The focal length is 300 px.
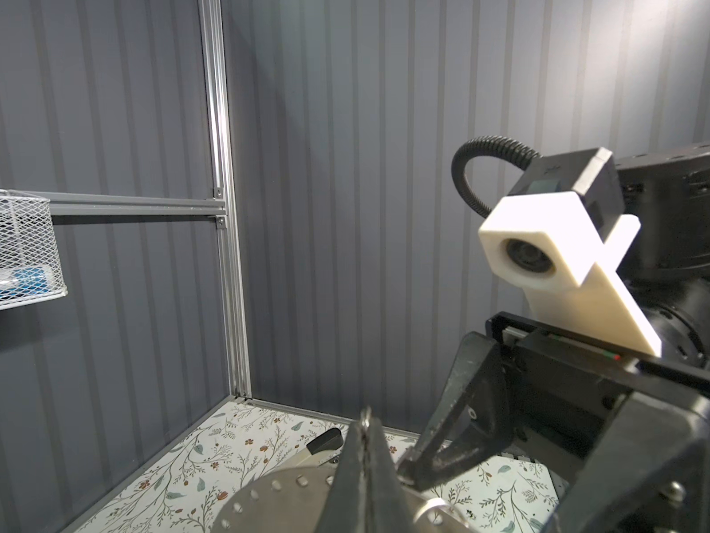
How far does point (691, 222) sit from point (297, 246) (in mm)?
648

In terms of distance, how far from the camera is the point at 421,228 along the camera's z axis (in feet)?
2.02

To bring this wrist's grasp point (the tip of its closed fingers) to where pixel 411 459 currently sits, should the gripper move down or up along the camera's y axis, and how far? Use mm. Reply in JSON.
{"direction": "down", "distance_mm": 35}

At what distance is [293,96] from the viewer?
0.66m

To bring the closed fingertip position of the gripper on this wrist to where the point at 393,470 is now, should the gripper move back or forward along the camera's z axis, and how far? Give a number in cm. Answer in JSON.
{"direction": "back", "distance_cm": 2.2}

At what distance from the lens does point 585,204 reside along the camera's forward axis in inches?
3.78

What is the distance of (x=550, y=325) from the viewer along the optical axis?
0.15 meters

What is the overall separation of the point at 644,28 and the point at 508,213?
24.42 inches

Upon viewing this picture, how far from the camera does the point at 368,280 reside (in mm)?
670

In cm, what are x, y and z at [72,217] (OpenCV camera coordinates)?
(-43.1, -7.0, 46.8)

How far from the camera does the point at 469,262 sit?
0.59 m

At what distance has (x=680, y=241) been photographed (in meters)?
0.14

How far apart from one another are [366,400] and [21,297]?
61.1 centimetres

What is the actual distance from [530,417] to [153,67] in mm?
757

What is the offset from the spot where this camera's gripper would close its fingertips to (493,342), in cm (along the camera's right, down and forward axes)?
(7.4, -1.2, 6.7)

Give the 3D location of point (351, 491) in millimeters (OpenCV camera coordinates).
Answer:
(-1, 47, 67)

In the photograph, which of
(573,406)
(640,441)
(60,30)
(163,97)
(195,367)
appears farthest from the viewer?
(195,367)

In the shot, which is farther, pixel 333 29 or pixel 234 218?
pixel 234 218

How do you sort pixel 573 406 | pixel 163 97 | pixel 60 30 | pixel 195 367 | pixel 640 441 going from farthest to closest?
pixel 195 367 > pixel 163 97 > pixel 60 30 > pixel 573 406 > pixel 640 441

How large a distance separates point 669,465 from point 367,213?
584 millimetres

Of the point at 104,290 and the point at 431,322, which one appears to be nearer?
the point at 104,290

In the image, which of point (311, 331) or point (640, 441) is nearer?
point (640, 441)

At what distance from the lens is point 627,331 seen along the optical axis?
0.12 metres

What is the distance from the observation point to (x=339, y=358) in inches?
28.58

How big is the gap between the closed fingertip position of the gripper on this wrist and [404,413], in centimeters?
66.6

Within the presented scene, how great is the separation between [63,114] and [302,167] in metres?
0.39

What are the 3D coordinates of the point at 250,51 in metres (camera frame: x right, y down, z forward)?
(-0.233, -0.448, 0.676)
